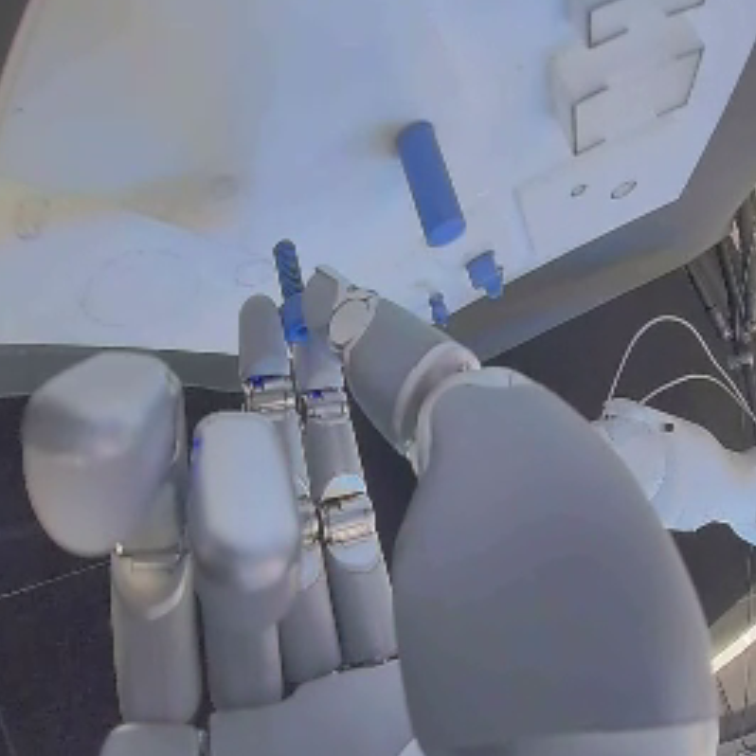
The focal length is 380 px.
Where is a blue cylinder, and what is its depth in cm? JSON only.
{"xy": [436, 208], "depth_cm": 12.9}
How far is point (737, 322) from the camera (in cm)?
59.1
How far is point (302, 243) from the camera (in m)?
0.19
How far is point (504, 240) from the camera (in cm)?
26.9
